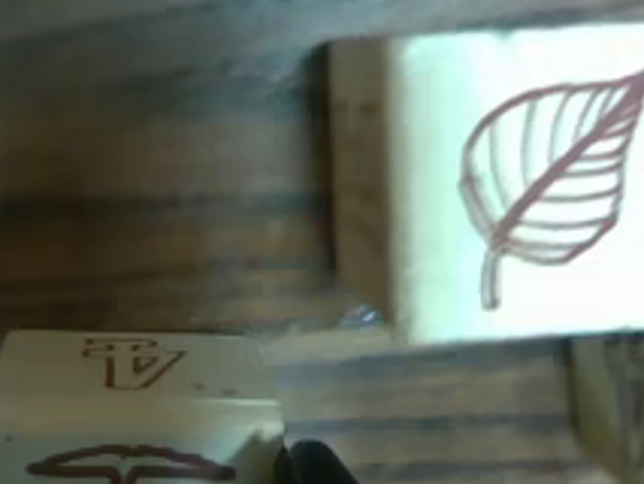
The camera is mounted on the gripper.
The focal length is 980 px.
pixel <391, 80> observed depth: 4 inches
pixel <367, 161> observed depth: 4 inches
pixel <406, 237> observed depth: 4 inches
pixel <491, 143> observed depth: 4 inches
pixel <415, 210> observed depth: 4 inches
